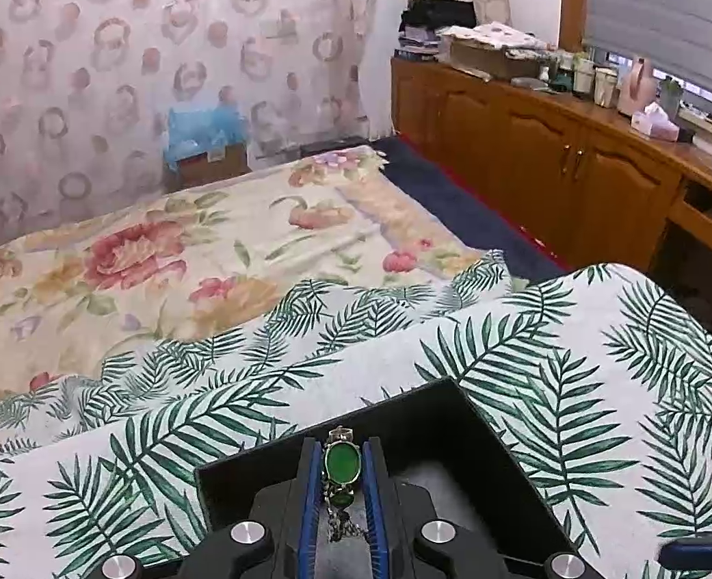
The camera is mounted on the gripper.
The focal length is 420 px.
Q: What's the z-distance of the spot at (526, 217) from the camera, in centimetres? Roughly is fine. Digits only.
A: 156
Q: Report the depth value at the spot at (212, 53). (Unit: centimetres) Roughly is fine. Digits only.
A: 160
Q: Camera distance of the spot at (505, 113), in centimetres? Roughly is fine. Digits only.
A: 148
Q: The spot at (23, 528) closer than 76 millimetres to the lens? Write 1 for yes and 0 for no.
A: 0
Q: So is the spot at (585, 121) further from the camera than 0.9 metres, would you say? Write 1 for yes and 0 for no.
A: 1
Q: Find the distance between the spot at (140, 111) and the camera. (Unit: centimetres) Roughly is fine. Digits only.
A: 157
